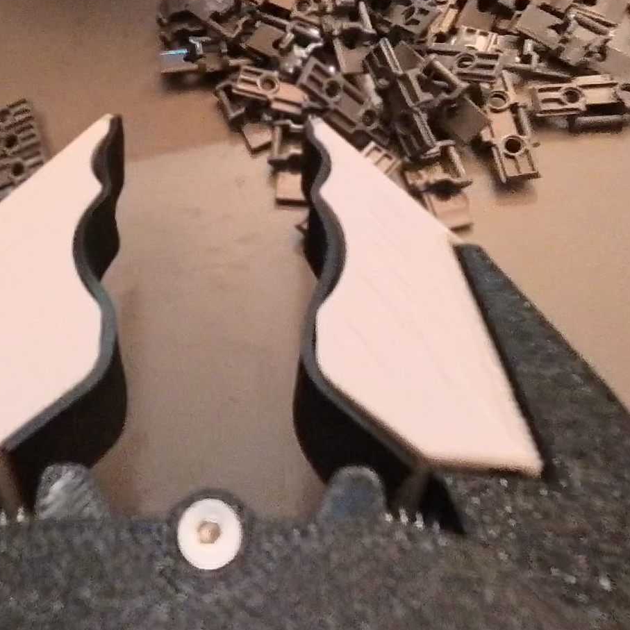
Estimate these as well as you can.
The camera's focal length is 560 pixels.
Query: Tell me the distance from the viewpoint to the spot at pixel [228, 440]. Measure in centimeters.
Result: 16.4
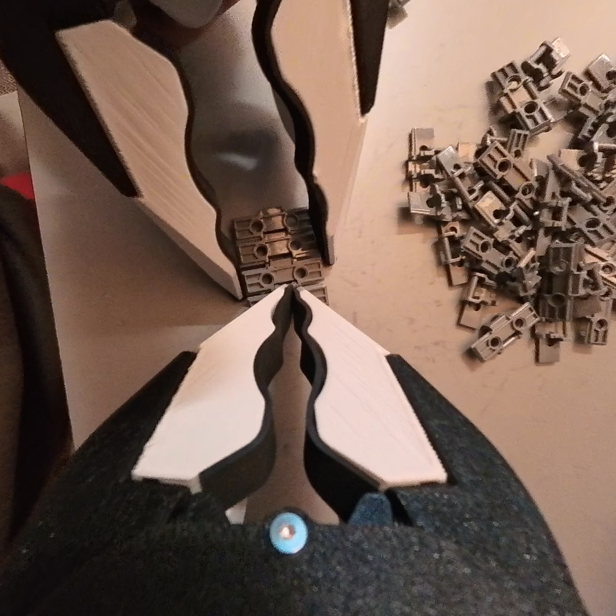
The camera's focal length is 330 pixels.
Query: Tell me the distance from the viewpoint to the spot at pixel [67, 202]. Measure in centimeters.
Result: 15.0
